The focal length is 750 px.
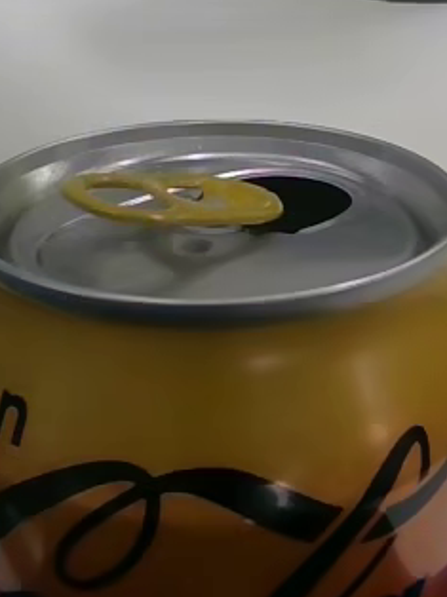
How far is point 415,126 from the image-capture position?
1.207 ft

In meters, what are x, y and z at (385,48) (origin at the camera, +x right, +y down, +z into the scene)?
(0.098, -0.152, 0.444)

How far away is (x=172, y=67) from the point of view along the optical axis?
440mm

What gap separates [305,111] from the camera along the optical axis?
387 mm

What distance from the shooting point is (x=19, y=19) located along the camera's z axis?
512 millimetres

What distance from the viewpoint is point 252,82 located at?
16.46 inches

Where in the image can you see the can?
(225, 470)

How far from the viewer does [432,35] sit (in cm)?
45.5

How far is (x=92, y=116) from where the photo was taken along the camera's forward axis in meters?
0.391

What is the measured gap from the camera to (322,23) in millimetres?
481

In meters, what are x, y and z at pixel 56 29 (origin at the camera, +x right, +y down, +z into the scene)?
(-0.113, -0.183, 0.496)
